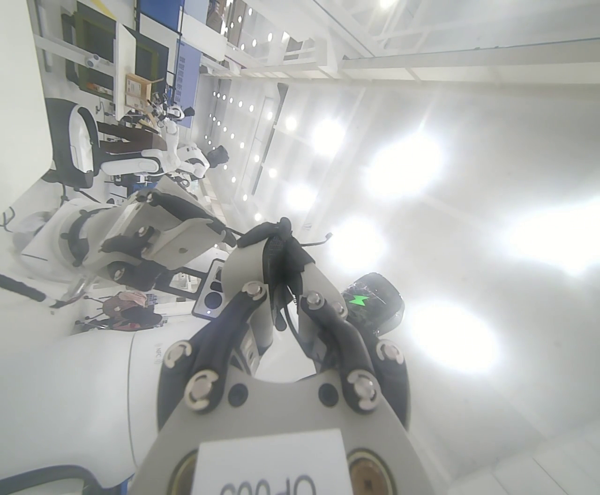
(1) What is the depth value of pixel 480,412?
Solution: 2.57 metres
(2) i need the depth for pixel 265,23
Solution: 5.52 metres
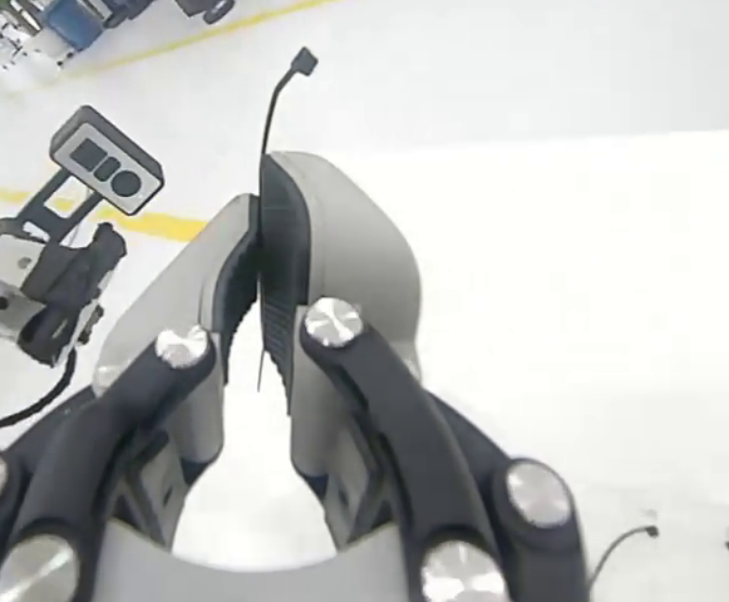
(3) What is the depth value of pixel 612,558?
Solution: 0.33 metres
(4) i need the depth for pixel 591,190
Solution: 0.45 metres
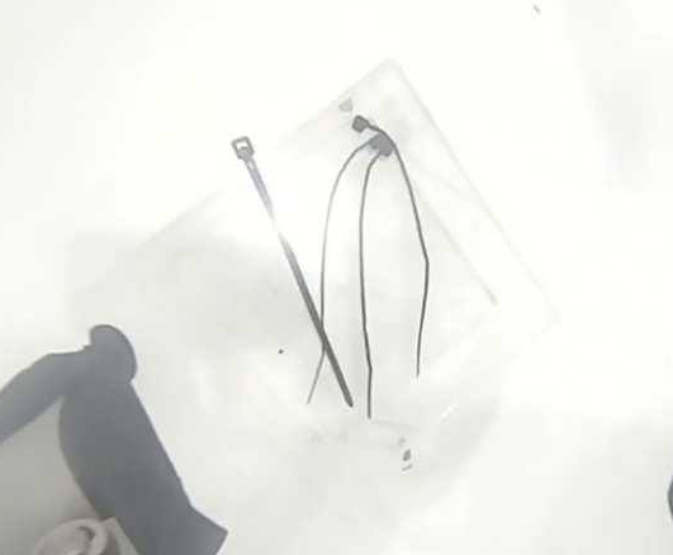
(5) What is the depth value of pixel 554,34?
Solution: 0.21 metres
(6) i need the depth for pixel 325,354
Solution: 0.21 metres
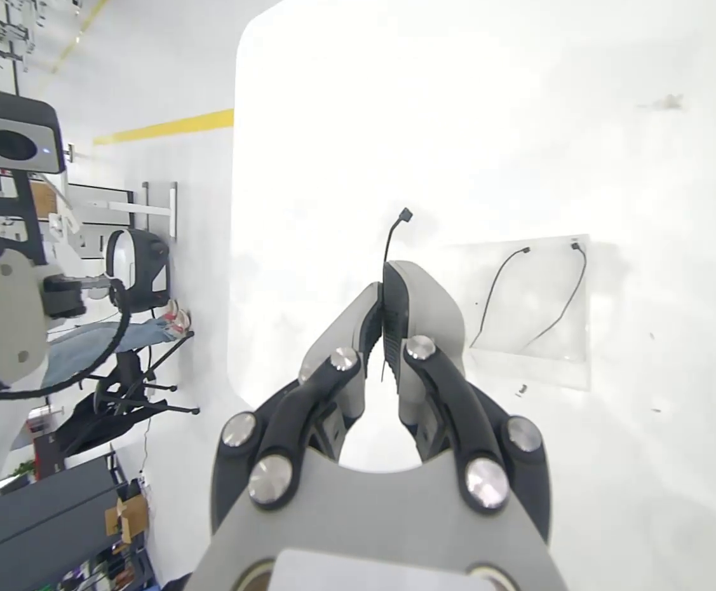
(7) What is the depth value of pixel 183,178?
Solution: 2.19 metres
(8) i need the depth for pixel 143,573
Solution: 3.26 metres
